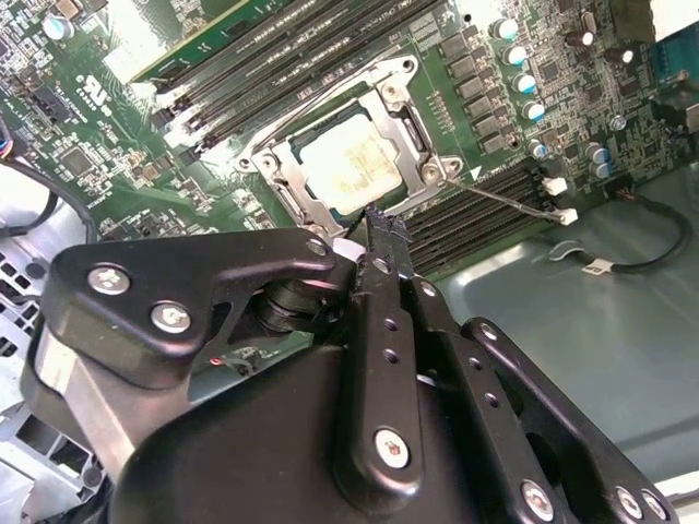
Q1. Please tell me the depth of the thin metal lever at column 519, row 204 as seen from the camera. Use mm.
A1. It's 236 mm away.

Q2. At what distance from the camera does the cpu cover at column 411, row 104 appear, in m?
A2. About 0.206 m from the camera.

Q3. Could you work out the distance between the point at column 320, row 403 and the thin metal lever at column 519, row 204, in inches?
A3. I get 7.8 in.

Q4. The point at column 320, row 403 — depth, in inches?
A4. Estimated at 2.9 in.

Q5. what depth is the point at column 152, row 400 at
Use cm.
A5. 6.7 cm from the camera.

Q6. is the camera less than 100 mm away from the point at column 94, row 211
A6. nope

